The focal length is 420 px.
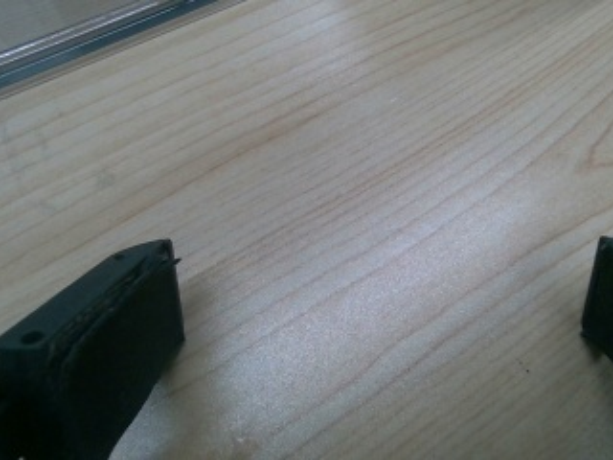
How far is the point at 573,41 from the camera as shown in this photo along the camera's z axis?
13.1 cm

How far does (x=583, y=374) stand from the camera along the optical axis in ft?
0.286

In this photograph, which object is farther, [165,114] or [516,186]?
[165,114]

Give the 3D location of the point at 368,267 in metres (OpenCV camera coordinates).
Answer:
(0.016, 0.009, 0.102)

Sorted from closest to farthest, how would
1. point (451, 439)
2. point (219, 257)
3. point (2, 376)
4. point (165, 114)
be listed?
point (2, 376), point (451, 439), point (219, 257), point (165, 114)

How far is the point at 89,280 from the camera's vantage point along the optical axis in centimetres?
7.1

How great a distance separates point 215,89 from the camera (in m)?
0.132

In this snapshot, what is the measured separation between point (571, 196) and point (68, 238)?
13.4 cm

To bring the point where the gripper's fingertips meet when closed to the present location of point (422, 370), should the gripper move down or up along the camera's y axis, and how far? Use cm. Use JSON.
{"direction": "down", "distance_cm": 2.4}

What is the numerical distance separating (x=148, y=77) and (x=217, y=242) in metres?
0.065

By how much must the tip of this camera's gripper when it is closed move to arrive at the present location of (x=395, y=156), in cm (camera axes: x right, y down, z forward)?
(0.7, -2.8, 0.4)

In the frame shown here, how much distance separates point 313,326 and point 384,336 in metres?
0.017

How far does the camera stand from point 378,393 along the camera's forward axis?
8.9 cm

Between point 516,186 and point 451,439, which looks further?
point 516,186

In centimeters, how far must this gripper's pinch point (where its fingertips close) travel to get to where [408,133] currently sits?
3.8

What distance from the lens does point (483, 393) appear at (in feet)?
0.287

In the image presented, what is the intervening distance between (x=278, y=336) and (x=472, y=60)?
0.105 m

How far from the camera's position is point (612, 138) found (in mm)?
114

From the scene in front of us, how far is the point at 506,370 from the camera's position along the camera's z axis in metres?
0.089

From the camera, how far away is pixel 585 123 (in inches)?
4.59

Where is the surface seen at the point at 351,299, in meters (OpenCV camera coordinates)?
(0.011, 0.017, 0.099)

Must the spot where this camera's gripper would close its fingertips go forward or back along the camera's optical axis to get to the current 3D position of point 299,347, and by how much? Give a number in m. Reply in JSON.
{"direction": "back", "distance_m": 0.017}

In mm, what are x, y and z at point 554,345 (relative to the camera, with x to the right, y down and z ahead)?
(57, 26, 90)

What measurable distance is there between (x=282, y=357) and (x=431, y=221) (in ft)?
0.166

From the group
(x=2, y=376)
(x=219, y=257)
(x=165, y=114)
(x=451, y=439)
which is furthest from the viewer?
(x=165, y=114)

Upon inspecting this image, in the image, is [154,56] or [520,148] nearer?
[520,148]
